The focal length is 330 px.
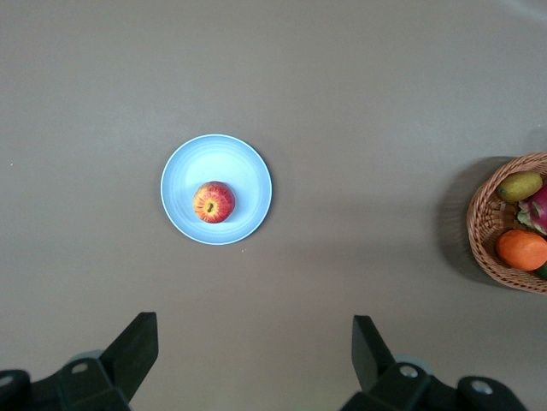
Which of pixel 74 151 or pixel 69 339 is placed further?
pixel 69 339

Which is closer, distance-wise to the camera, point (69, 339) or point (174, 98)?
point (174, 98)

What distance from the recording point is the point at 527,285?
60.0 centimetres

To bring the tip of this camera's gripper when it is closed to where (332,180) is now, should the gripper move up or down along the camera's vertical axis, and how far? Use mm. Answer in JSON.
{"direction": "up", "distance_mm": 116}

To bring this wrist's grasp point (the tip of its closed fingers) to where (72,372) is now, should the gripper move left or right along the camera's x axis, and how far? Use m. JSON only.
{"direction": "left", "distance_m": 0.053}

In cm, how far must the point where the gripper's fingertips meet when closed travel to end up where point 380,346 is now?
6.6

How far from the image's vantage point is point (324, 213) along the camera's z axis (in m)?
0.630

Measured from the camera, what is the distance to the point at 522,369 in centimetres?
67.7

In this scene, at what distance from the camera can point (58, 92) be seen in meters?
0.595

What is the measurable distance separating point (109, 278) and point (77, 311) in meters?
0.096

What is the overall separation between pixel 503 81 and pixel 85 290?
0.886 metres

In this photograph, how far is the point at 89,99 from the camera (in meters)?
0.597

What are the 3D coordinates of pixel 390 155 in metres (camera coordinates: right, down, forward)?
(0.213, -0.100, 0.617)

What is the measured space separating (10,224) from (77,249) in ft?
0.433

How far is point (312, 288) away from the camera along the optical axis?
2.130 ft

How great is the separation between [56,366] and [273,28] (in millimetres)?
779

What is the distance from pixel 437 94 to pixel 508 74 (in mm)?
136

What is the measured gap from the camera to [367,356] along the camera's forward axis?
0.409 ft

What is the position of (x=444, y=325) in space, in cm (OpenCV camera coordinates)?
(34.1, 23.5, 66.4)

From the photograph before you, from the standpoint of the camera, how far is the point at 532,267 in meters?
0.574

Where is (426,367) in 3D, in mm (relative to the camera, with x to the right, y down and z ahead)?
(308, 325, 674)

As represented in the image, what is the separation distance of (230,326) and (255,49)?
0.526m

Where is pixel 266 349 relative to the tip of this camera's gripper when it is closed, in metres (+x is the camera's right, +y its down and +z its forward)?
(-0.010, 0.221, 0.501)

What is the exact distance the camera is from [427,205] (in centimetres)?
63.1

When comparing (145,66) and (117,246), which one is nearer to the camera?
(145,66)
